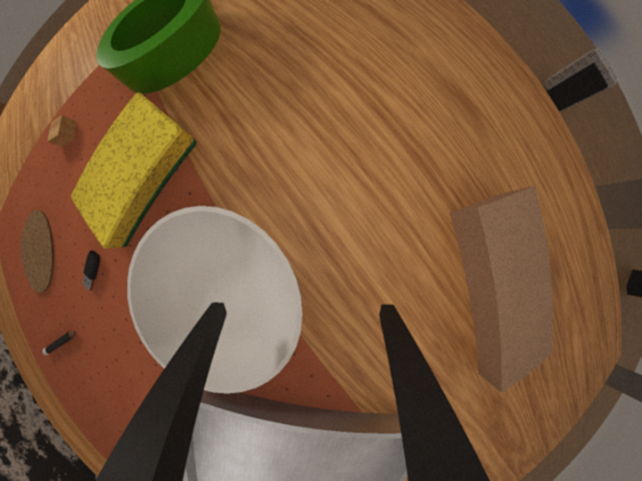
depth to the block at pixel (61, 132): 13.9 cm
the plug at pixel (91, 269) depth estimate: 15.2 cm
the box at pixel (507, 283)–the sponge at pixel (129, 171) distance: 26.7 cm
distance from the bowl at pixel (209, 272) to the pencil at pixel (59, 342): 22.8 cm
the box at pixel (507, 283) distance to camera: 13.4 cm
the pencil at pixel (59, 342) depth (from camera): 15.1 cm
